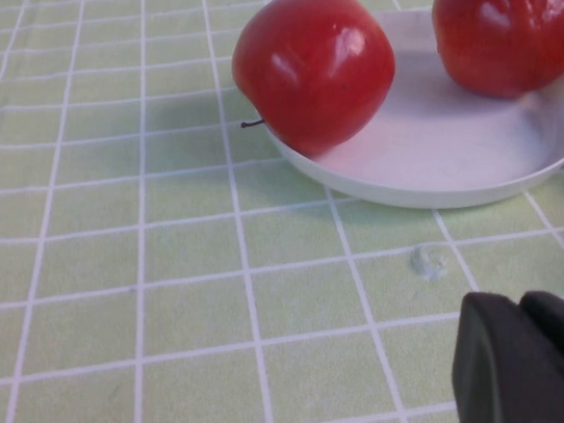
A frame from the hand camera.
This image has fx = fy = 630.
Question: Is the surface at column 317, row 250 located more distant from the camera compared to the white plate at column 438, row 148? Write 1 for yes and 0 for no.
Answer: 0

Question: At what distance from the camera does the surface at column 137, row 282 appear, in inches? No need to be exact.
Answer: 11 inches

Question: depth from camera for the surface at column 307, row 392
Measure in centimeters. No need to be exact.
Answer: 24 centimeters

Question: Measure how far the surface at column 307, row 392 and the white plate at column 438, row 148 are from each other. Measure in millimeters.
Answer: 166 millimeters

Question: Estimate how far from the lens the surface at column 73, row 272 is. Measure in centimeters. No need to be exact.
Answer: 29 centimeters

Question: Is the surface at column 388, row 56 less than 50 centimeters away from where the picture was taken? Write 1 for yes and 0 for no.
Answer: 1

